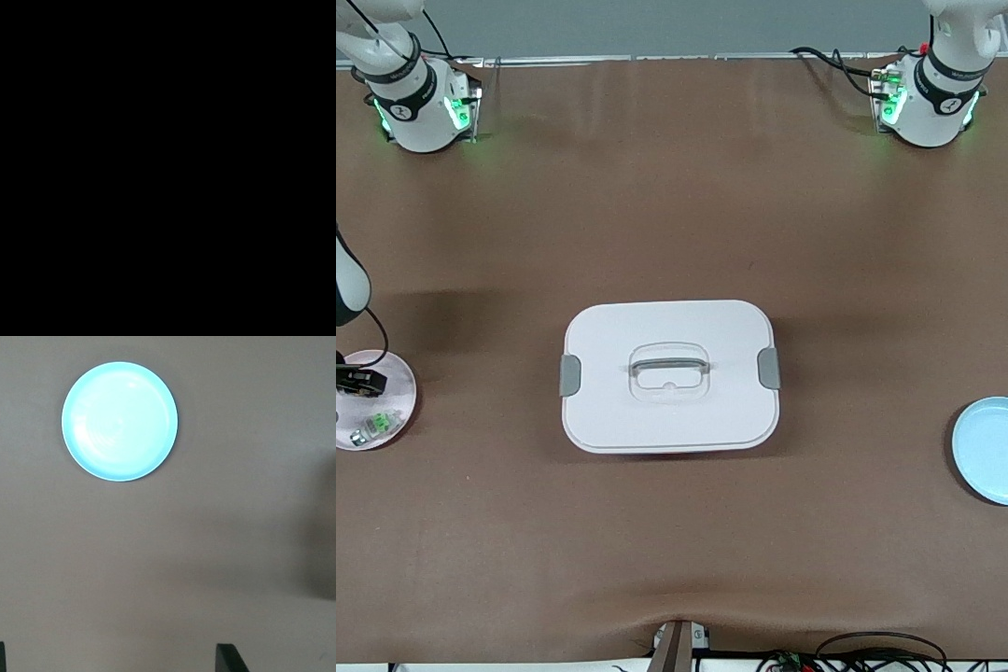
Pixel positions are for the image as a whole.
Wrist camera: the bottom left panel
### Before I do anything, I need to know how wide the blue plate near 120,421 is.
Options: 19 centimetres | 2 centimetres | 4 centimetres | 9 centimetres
19 centimetres

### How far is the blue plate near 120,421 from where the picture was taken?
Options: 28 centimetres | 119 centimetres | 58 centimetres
58 centimetres

